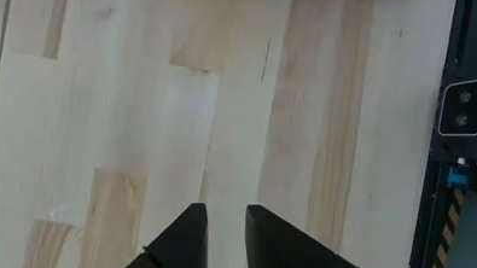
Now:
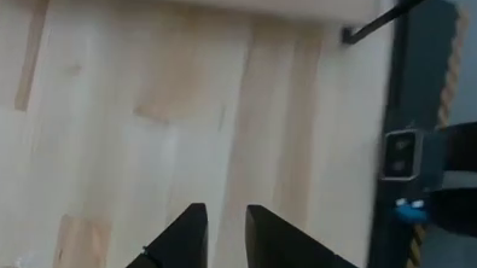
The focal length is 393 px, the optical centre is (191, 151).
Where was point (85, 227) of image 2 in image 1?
[119, 181]
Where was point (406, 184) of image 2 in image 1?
[467, 140]
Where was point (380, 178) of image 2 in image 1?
[438, 133]
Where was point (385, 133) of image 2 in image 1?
[446, 84]
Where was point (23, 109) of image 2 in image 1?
[53, 57]
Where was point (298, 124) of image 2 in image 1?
[349, 74]
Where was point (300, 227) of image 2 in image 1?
[346, 185]
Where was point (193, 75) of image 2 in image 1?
[234, 19]
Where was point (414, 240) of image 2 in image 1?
[453, 207]
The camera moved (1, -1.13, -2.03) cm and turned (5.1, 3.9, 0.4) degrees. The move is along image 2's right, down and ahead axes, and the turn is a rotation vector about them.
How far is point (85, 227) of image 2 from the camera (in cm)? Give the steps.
Same point in image 1: (119, 181)
Lens distortion: small
Corrected for the turn = (119, 181) rotated by (-5.1, -3.9, -0.4) degrees = (90, 218)
Disparity in y = 218 - 227 = -9 px, too small to triangulate
Depth ≈ 32.7 cm
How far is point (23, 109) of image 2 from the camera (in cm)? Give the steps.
Same point in image 1: (53, 57)
Lens distortion: small
Corrected for the turn = (53, 57) rotated by (-5.1, -3.9, -0.4) degrees = (24, 92)
Disparity in y = 92 - 109 = -17 px
Pixels from centre = 92 - 151 = -59 px
Depth = (focal length * move down - pixels from centre * move ahead) / disparity = (393 * (-1.13) - (-59) * (-2.03)) / (-17) = (-444.09 - 119.77) / (-17) = -563.86 / (-17) = 33.2 cm
